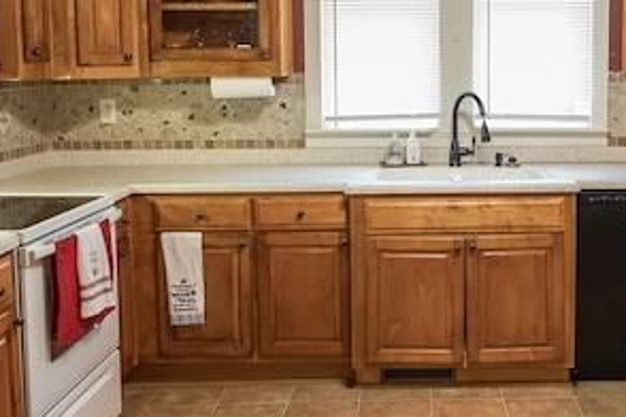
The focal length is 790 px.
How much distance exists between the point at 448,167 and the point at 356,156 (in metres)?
0.47

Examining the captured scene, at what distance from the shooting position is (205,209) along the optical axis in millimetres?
3457

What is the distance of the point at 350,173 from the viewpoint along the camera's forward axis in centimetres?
360

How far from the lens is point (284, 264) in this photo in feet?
11.4

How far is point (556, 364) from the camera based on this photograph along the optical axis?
11.2 ft

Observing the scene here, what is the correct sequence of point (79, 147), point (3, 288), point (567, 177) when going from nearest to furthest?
1. point (3, 288)
2. point (567, 177)
3. point (79, 147)

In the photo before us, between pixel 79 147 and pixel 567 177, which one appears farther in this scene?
pixel 79 147

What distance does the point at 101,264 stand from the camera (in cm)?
291

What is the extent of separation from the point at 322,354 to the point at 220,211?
0.77m

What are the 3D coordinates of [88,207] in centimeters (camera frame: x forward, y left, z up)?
(295, 79, 1)

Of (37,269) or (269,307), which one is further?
(269,307)

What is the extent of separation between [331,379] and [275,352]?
284mm

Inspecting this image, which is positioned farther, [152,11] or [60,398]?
[152,11]

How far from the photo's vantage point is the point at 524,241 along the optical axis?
3306 millimetres

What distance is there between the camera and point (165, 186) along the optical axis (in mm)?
3438

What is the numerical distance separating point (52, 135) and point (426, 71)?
74.6 inches

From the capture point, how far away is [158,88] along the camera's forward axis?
4.01 metres

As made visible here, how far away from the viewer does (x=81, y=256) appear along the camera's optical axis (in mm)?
2810

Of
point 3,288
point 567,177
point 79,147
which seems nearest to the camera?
point 3,288

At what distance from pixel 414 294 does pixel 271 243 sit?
65 cm

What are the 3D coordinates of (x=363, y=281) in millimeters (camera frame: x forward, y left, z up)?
(3425, -223, -312)

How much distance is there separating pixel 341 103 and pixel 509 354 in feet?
4.81

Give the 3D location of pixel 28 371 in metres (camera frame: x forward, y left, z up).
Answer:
(2.58, 0.85, -0.49)
